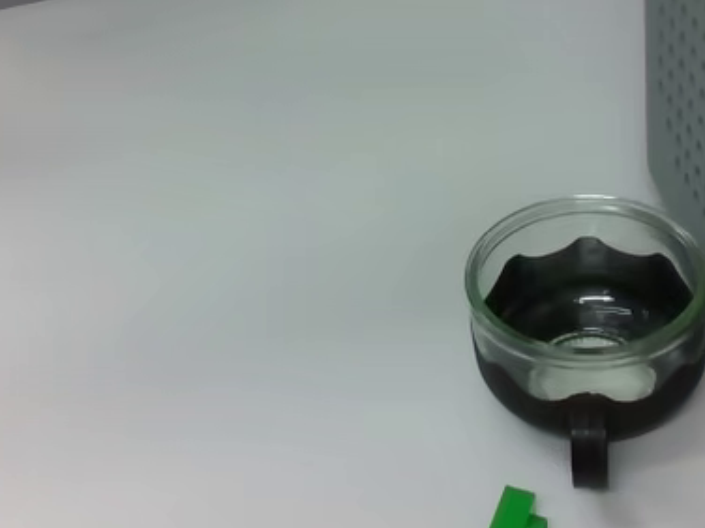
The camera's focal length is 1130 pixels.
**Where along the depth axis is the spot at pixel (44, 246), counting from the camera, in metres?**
0.484 metres.

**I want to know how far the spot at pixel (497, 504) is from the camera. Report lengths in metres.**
0.348 metres.

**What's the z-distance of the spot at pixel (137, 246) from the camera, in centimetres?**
47.4 centimetres.

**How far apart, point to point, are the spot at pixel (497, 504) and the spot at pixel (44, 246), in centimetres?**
23.6 centimetres.

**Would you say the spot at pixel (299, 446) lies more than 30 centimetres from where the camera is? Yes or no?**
Yes.

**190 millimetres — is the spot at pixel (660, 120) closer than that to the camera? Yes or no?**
No.

